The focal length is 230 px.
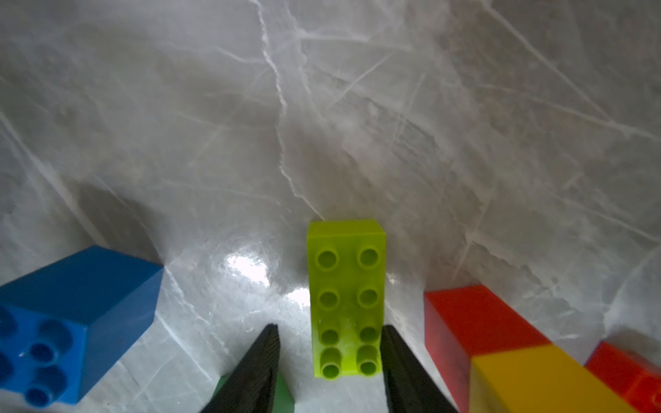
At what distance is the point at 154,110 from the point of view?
0.096 metres

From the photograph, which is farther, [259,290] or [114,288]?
[259,290]

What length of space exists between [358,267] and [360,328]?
2.3cm

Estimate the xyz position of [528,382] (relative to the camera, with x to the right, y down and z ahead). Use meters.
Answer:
(0.063, 0.052, 0.073)

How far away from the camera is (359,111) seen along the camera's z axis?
3.93 inches

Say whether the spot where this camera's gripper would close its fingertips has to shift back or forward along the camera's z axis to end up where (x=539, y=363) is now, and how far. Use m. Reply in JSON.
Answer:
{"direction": "back", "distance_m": 0.017}

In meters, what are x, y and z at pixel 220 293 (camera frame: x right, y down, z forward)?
(-0.054, 0.040, 0.115)

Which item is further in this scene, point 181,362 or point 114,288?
point 181,362

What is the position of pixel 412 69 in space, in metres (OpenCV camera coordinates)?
(0.035, -0.053, 0.097)

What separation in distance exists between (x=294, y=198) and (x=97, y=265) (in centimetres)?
8.5

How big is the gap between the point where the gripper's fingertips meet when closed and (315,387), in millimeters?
57

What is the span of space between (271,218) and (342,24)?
0.081m

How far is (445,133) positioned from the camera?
104 millimetres

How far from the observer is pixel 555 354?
0.080 meters

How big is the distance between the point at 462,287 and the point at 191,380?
0.151 metres

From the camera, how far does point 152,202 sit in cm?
10.4

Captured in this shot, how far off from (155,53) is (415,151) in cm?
11.3

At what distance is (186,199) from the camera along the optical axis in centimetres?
10.4

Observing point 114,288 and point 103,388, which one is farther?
point 103,388

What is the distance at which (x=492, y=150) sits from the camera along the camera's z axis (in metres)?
0.106

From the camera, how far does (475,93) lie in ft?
0.330

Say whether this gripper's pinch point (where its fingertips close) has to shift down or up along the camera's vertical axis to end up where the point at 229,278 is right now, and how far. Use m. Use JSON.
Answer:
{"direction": "up", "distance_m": 0.017}

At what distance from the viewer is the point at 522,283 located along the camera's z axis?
0.402ft

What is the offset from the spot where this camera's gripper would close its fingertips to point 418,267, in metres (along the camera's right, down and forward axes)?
(0.044, -0.021, 0.022)
